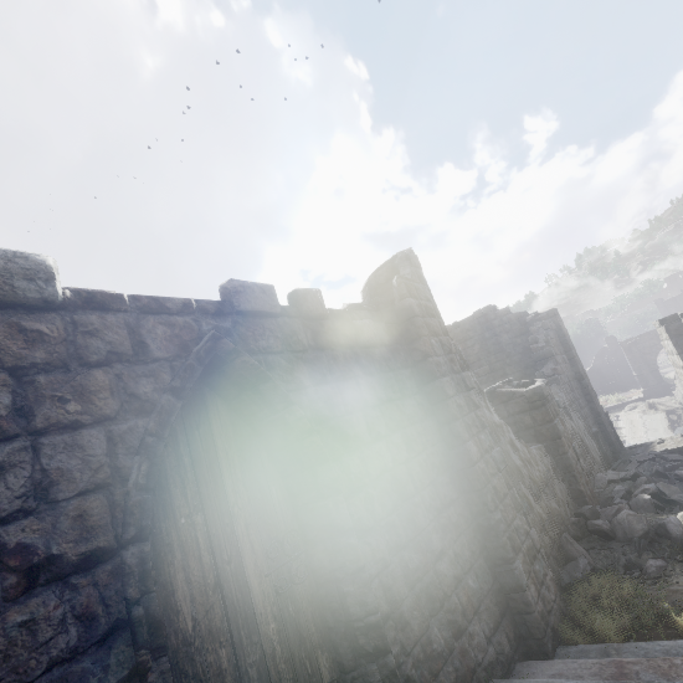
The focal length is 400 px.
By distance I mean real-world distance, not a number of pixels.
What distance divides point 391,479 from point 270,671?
7.51 ft

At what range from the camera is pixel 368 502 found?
4.35 meters

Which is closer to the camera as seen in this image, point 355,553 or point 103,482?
point 103,482

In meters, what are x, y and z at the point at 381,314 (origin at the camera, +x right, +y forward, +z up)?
(0.65, 6.36, 0.41)

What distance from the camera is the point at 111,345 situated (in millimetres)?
2911

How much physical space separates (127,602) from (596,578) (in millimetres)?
7713

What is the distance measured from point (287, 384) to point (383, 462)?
167cm

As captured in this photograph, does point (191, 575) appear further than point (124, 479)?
Yes

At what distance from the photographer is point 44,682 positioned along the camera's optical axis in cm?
201

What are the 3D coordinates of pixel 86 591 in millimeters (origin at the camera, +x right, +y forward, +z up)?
(-1473, 2277, -1454)

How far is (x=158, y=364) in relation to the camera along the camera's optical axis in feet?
10.3

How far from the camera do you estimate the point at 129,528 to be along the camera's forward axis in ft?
8.30

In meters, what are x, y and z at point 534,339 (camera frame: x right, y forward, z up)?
(8.56, 17.38, 0.03)

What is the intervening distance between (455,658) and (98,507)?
13.9 ft

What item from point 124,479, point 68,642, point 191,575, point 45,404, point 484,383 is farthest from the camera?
point 484,383

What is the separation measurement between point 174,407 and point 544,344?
17.2m

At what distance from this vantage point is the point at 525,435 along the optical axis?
10594mm

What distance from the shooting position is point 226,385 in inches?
150

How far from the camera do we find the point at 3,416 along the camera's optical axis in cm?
231

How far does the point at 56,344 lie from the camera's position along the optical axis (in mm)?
2649

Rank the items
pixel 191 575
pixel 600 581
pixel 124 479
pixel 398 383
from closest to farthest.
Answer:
pixel 124 479
pixel 191 575
pixel 398 383
pixel 600 581

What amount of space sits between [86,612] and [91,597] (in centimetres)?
7

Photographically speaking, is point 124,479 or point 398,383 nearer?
point 124,479
